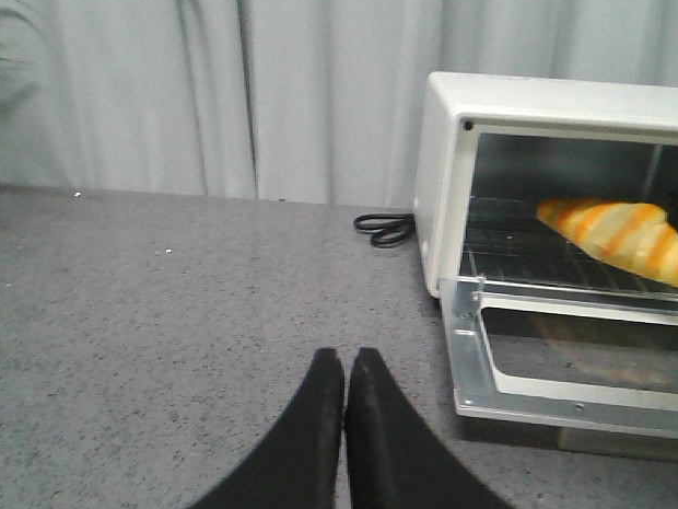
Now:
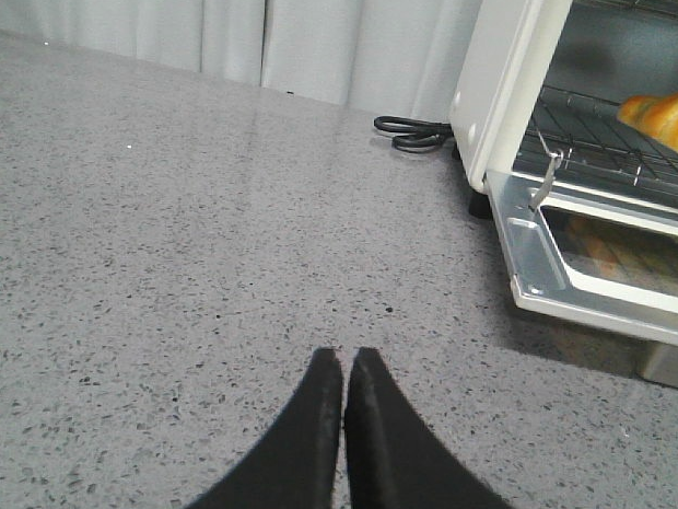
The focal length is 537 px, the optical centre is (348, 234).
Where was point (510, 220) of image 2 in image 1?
[454, 332]
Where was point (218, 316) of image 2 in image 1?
hidden
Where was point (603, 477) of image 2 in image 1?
out of view
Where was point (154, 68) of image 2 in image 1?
[168, 200]
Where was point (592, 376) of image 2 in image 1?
[520, 452]
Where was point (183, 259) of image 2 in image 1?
[222, 405]
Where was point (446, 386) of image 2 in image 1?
hidden
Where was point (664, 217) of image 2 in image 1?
[577, 299]
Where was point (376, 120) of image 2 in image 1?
[356, 221]
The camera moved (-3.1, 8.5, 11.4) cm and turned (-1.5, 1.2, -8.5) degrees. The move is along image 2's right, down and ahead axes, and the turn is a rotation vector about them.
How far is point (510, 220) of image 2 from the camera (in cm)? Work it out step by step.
Same point in image 1: (454, 332)
Lens distortion: small
Without the rotation = (454, 332) rotated by (1.5, -1.2, 8.5) degrees = (427, 331)
Parallax in y = 331 − 220 = 111 px
Pixels from centre = 331 − 234 = 97 px
Depth = (focal length × move down − pixels from centre × move ahead) / parallax = (537 × 8.5 − 97 × 11.4) / 111 = (4564.5 − 1105.8) / 111 = 3458.7 / 111 = 31.2 cm
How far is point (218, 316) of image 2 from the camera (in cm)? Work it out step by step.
Same point in image 1: hidden, so can't triangulate
Depth ≈ 24.8 cm
